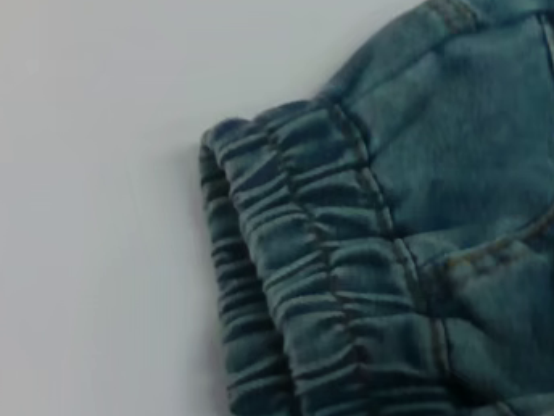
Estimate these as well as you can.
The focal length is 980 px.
[INFO] depth to the surface at (496,66): 31.7 cm
[INFO] the surface at (266,136) camera depth: 29.8 cm
[INFO] the surface at (18,262) camera range: 29.7 cm
[INFO] the surface at (475,157) / the surface at (5,318) distance: 14.9 cm
[INFO] lens-to-surface at (42,282) distance: 29.2 cm
[INFO] the surface at (211,299) distance from viewpoint: 28.7 cm
[INFO] viewer distance to the surface at (475,157): 30.1 cm
[INFO] the surface at (5,318) camera depth: 28.7 cm
